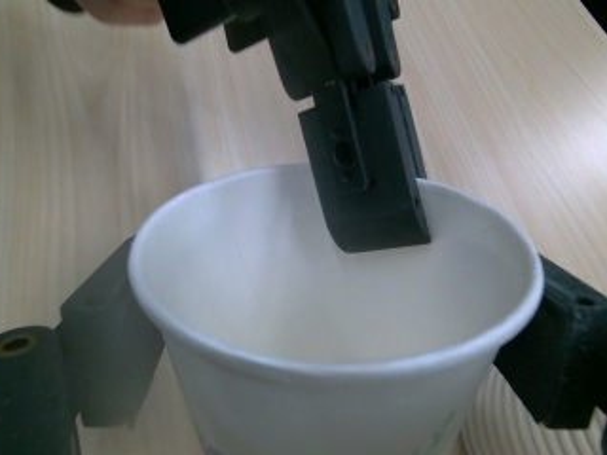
line length the point at <31, 338> to the cup at <327, 378>	4.5 centimeters
the point at <547, 247>-the cup at <327, 378> closer to camera	the cup at <327, 378>
depth gap the point at <422, 126> vs the point at <401, 188>	19.1 centimeters
